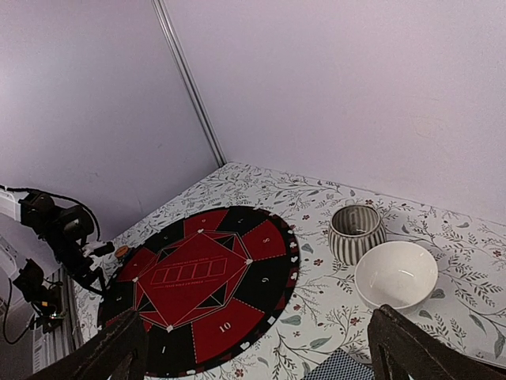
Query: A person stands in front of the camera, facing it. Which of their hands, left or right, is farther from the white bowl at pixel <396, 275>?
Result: Right
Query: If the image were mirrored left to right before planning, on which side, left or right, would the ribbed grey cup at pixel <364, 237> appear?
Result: Left
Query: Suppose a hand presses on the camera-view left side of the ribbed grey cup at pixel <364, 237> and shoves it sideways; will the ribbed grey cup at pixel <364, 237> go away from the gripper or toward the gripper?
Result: Away from the gripper
